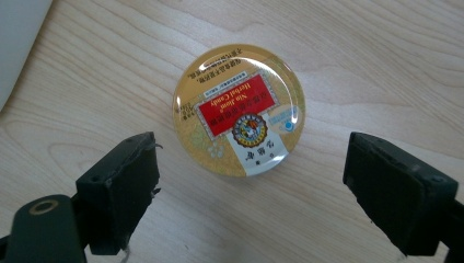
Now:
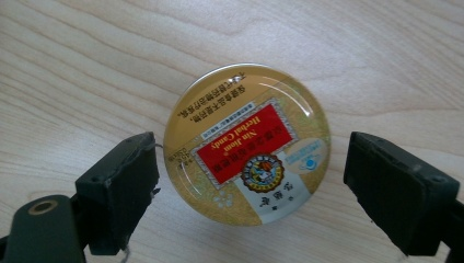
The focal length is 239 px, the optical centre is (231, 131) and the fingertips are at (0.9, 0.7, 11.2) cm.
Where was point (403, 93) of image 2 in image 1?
[367, 89]
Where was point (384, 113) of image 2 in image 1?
[352, 103]
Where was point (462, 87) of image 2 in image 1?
[414, 88]
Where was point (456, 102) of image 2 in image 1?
[410, 100]
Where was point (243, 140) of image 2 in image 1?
[235, 101]
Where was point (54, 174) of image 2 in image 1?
[74, 129]
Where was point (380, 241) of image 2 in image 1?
[353, 222]
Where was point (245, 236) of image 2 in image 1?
[232, 203]
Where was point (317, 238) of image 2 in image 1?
[296, 213]
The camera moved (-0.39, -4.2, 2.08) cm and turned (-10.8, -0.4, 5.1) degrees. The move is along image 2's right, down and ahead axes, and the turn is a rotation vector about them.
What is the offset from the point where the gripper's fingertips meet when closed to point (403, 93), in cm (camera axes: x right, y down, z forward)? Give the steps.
Match in image 1: (367, 89)
Lens distortion: small
With the camera's turn undone = (367, 89) rotated by (10.8, 0.4, -5.1) degrees = (371, 27)
Disparity in y = 27 - 93 = -66 px
Pixels from centre = 27 - 131 = -104 px
Depth = (focal length × move down - pixels from centre × move ahead) / disparity = (239 × (-4.2) - (-104) × 2.08) / (-66) = (-1003.8 - (-216.32)) / (-66) = -787.48 / (-66) = 11.9 cm
Right of the camera = (x - centre x) × depth / focal length = (403 - 231) × 11.9 / 239 = 8.6 cm
Down from the camera = (y - centre y) × depth / focal length = (93 - 131) × 11.9 / 239 = -1.9 cm
Offset = (right, down, depth) - fingertips = (8.6, -1.9, 11.9) - (0.9, 0.7, 11.2) = (7.7, -2.6, 0.7) cm
If I closed now, would that point be between the fingertips? no
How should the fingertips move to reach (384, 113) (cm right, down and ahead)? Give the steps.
Match in image 1: (352, 103)
Lens distortion: small
With the camera's turn undone = (352, 103) rotated by (10.8, 0.4, -5.1) degrees = (355, 44)
Disparity in y = 44 - 113 = -69 px
Pixels from centre = 44 - 131 = -87 px
Depth = (focal length × move down - pixels from centre × move ahead) / disparity = (239 × (-4.2) - (-87) × 2.08) / (-69) = (-1003.8 - (-180.96)) / (-69) = -822.84 / (-69) = 11.9 cm
Right of the camera = (x - centre x) × depth / focal length = (384 - 231) × 11.9 / 239 = 7.6 cm
Down from the camera = (y - centre y) × depth / focal length = (113 - 131) × 11.9 / 239 = -0.9 cm
Offset = (right, down, depth) - fingertips = (7.6, -0.9, 11.9) - (0.9, 0.7, 11.2) = (6.7, -1.6, 0.7) cm
If I closed now, would that point be between the fingertips? no
